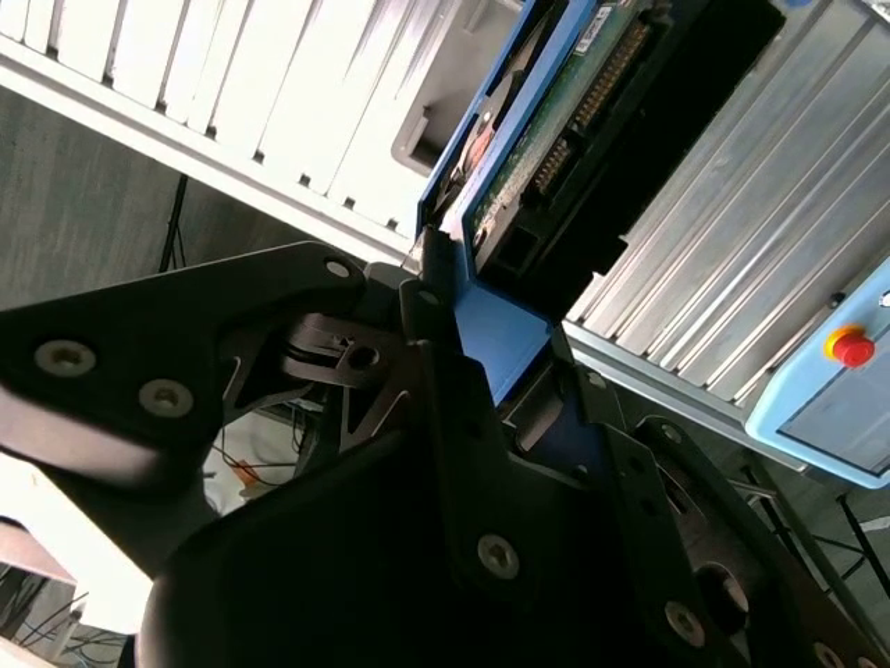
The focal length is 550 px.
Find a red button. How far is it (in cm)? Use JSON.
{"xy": [850, 344], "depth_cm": 47.0}
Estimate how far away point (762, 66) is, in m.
0.411
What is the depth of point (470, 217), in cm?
16.0
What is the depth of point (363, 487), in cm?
7.3
